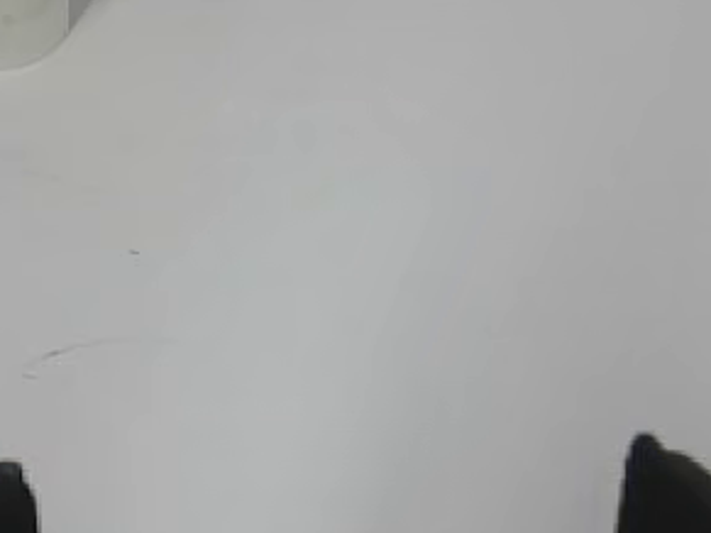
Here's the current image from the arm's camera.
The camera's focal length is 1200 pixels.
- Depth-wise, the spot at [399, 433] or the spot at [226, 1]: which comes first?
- the spot at [399, 433]
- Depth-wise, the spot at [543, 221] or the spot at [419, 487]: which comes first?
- the spot at [419, 487]
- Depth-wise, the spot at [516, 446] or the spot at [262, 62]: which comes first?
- the spot at [516, 446]
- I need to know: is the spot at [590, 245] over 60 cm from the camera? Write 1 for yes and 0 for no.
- 0
